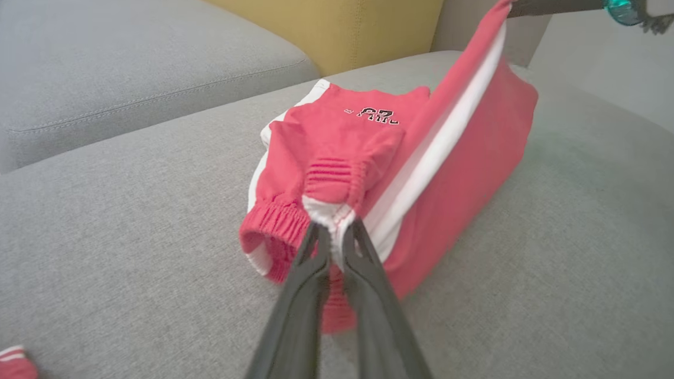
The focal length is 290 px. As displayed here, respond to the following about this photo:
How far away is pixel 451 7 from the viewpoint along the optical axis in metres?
0.714

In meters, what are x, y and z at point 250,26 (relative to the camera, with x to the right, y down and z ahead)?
(-0.205, -0.389, 0.689)

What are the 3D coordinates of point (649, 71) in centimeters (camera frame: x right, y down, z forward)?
(75.1, -28.6, 66.1)

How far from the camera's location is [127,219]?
0.670 ft

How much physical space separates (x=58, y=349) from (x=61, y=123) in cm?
37.5

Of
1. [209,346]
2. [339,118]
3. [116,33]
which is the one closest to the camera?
[209,346]

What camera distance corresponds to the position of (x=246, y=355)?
0.147m

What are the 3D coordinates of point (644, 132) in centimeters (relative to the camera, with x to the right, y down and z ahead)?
(45.2, -8.4, 40.7)

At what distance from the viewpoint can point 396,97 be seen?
351 mm

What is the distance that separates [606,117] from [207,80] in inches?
24.82

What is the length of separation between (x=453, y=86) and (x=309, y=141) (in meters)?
0.124

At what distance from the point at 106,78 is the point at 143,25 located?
0.739 ft

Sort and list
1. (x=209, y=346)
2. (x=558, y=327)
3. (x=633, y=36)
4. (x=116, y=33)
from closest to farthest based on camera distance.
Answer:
(x=209, y=346)
(x=558, y=327)
(x=116, y=33)
(x=633, y=36)

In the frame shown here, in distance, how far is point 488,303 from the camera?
18.4cm

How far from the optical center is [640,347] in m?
0.184

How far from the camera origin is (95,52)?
47.5cm

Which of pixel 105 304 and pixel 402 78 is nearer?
pixel 105 304

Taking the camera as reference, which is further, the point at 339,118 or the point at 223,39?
the point at 223,39

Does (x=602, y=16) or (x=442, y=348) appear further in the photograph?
(x=602, y=16)

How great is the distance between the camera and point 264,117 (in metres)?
0.331

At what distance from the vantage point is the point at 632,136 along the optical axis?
38.8 cm

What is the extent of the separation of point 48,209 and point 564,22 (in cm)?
109.1

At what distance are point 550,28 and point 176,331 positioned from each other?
106.0 cm
